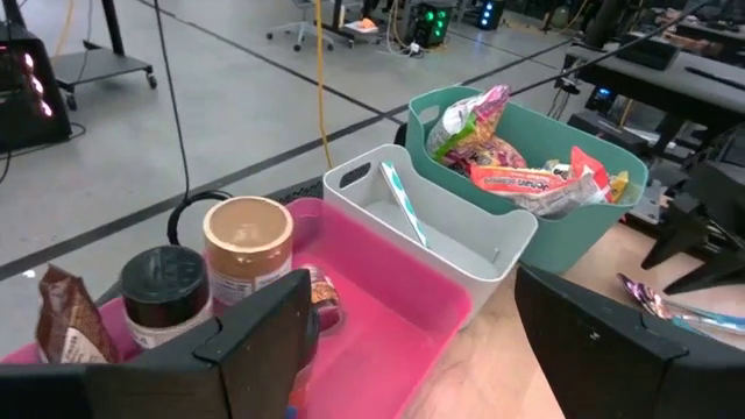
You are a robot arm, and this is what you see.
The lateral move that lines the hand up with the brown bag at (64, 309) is 16.4 cm left.
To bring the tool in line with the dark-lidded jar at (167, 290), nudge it left.
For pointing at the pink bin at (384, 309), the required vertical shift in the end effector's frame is down.
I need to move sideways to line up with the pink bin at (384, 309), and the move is 0.2 cm left.
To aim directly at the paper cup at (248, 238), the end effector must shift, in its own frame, down.
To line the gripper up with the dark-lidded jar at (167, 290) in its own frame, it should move 12.2 cm left and 5.2 cm down.
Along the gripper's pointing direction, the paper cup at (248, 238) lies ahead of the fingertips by 13.8 cm.
